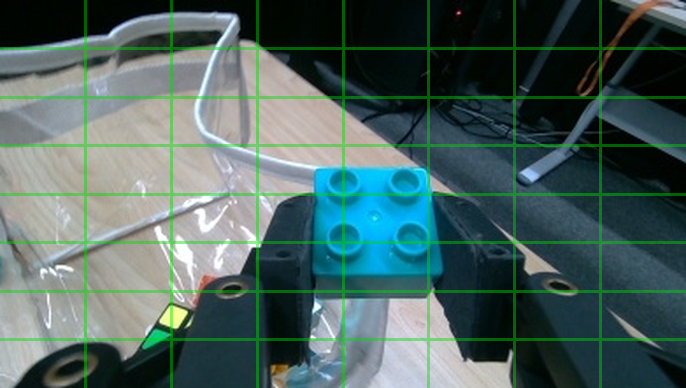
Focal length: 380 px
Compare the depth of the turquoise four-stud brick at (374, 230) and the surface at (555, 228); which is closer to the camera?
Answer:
turquoise four-stud brick at (374, 230)
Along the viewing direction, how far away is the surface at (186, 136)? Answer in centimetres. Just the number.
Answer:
47.8
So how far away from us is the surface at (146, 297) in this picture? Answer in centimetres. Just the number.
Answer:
32.4
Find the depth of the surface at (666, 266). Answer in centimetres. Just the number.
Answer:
138.0
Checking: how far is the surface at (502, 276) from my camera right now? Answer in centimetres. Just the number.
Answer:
7.1
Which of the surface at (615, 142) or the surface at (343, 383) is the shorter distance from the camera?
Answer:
surface at (343, 383)
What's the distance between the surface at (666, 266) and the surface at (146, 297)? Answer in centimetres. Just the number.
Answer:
171.6
